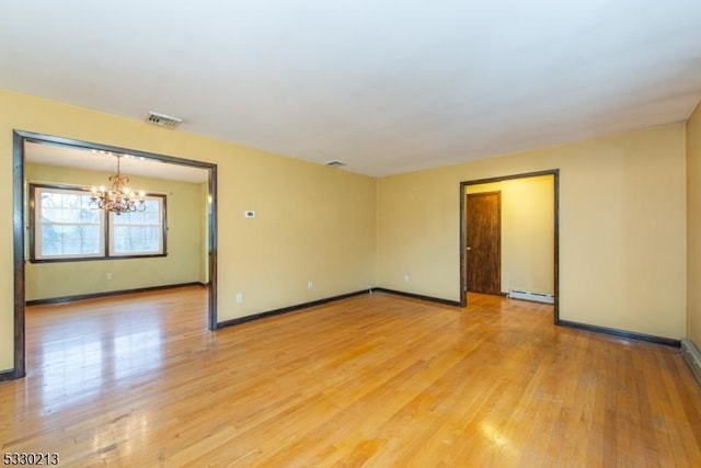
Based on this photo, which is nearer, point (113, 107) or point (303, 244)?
point (113, 107)

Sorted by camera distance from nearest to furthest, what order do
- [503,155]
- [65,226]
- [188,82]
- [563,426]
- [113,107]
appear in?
1. [563,426]
2. [188,82]
3. [113,107]
4. [503,155]
5. [65,226]

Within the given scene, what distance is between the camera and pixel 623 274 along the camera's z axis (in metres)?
3.58

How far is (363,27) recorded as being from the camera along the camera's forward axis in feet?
5.68

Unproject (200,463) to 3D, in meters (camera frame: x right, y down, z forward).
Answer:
(-0.83, 1.28, 1.65)

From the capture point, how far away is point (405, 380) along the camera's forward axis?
2578 millimetres

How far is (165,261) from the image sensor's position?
6.75m

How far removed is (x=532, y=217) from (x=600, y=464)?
464cm

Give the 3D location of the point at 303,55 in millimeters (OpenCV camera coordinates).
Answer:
(-313, -1200, 1996)

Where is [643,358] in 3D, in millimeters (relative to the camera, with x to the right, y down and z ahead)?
(2948, 1256, 2986)

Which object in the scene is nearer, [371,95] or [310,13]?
[310,13]

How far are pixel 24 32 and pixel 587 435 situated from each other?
427 centimetres

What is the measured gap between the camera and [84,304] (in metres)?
5.24

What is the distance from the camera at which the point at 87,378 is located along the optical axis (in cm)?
260

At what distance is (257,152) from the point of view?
4.33 metres

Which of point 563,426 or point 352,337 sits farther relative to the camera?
point 352,337

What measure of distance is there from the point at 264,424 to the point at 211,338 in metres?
1.93

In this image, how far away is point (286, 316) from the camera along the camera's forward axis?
4.52m

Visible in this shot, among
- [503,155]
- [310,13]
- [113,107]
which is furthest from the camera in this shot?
[503,155]

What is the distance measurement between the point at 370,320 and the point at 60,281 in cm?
571

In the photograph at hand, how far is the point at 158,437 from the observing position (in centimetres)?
186

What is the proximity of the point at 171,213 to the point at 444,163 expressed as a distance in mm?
6045

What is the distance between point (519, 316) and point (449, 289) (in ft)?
3.68
